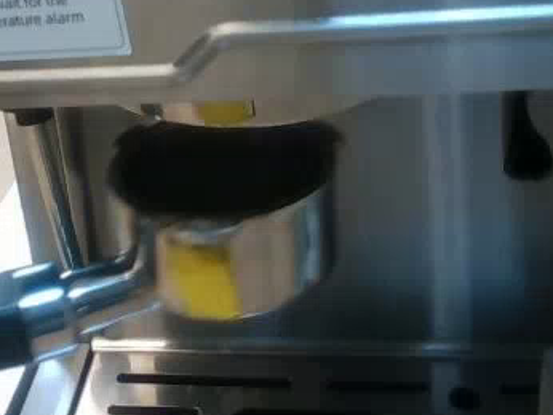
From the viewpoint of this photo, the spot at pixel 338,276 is 14.0 inches away.
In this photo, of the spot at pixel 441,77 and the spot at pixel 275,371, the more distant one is the spot at pixel 275,371.
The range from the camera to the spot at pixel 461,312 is 14.1 inches.
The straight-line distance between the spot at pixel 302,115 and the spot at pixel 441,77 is 1.1 inches.
